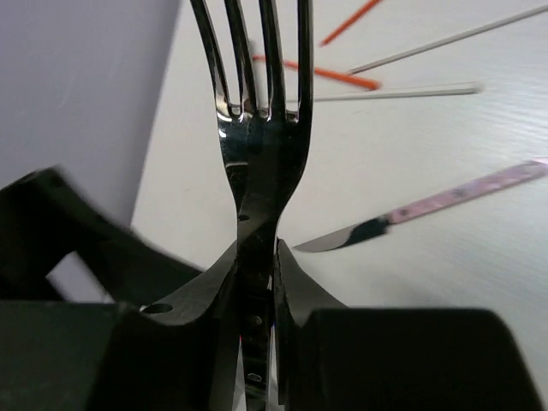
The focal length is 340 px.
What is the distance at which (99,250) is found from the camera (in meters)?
0.196

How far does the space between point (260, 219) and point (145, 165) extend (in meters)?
0.573

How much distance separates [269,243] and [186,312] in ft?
0.141

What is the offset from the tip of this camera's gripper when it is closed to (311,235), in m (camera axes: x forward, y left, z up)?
(0.208, -0.046, -0.010)

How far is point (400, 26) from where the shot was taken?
0.300 metres

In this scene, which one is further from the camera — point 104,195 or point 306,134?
point 104,195

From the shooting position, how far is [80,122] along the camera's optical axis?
56.0 centimetres

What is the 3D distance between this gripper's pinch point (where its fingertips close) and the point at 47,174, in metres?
0.132

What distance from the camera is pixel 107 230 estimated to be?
19.4 cm

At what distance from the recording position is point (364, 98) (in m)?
0.321

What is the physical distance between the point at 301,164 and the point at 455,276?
0.720ft

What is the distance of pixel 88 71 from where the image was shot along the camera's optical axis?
539 millimetres

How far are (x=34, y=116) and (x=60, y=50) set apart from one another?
107mm

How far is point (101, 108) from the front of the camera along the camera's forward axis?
0.573m

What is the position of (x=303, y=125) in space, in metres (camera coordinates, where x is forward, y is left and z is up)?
(0.096, -0.008, 0.024)

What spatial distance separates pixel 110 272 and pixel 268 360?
0.425 ft

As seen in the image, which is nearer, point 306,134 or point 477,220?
point 306,134

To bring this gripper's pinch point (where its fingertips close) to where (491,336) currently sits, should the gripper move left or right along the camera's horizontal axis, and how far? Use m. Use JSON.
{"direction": "right", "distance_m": 0.027}

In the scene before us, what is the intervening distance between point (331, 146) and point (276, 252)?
24.1cm

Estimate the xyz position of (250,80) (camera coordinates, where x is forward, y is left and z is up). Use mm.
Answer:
(92, 7, 36)

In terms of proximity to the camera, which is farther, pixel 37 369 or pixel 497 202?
pixel 497 202

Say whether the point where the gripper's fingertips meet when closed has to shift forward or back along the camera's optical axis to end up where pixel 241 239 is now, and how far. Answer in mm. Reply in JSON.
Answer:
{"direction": "back", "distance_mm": 40}

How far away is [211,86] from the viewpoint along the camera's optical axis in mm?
493

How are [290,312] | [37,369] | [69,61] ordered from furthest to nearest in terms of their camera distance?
[69,61], [290,312], [37,369]

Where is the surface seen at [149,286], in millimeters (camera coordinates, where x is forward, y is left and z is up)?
(206, 77, -47)

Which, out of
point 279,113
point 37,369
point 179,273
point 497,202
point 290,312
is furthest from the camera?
point 497,202

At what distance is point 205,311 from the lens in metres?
0.072
